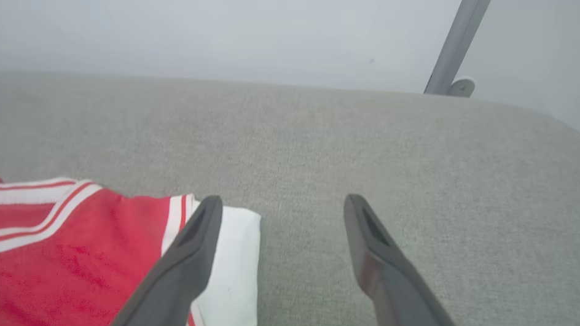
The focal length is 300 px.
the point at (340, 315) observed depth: 0.20m
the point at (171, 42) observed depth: 0.49m
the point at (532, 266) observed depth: 0.23m
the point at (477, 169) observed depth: 0.29m
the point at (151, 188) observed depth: 0.25m
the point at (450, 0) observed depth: 0.44m
